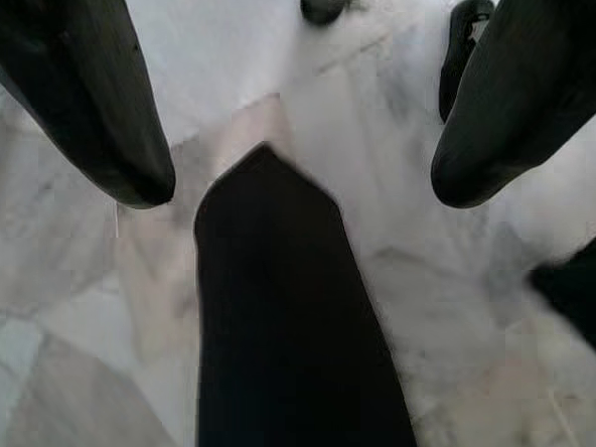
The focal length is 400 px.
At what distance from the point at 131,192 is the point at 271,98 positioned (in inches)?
21.49

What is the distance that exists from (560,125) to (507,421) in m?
0.868

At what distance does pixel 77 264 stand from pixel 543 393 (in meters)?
0.858

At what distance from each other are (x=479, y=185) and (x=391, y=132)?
551 millimetres

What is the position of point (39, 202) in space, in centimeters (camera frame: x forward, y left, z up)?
(63.9, 41.2, 3.3)

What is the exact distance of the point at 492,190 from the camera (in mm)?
95

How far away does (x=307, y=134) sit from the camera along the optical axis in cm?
61.5

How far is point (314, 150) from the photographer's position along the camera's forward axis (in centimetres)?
62.0

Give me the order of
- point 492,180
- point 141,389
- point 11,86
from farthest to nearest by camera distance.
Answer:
point 141,389, point 492,180, point 11,86

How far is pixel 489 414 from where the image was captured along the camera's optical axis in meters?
0.749

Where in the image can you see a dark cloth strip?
[285, 333]

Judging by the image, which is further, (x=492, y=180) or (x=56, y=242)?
(x=56, y=242)

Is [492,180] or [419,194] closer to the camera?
[492,180]

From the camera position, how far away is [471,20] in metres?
0.566

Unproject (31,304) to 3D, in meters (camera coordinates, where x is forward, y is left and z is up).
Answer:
(0.676, 0.452, -0.138)

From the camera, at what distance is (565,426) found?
0.764m

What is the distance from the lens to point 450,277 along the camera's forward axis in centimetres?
66.4

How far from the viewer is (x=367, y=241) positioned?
64.8 centimetres

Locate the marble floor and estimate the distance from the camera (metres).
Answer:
[277, 69], 0.596 metres
